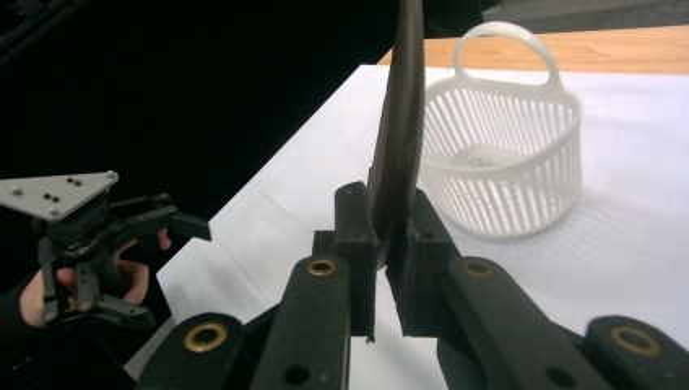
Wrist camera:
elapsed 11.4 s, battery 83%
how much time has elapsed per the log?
11.4 s

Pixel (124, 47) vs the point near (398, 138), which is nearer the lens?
point near (398, 138)

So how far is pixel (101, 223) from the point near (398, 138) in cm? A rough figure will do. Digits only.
34

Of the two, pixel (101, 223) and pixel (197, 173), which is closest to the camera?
pixel (101, 223)

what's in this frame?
A gripper's jaws hold a long, thin dark object over a white surface, with a slotted basket behind and a hand holding another gripper-like device at left.

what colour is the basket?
White

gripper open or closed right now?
Closed on an object

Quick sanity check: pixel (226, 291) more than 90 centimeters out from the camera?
no

